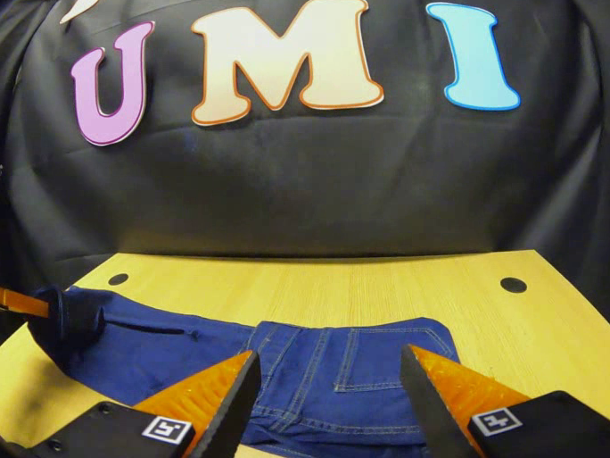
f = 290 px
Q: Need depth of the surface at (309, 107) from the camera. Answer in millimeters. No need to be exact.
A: 478
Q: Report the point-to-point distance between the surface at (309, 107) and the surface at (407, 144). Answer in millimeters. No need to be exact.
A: 197
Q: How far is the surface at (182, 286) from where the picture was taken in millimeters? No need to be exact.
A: 564
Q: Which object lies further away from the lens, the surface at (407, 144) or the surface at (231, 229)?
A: surface at (231, 229)
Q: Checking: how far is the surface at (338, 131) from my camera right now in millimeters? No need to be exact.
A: 492
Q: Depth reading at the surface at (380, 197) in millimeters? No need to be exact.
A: 544
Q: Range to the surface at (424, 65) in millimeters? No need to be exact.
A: 419
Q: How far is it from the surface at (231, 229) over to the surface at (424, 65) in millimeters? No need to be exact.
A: 554
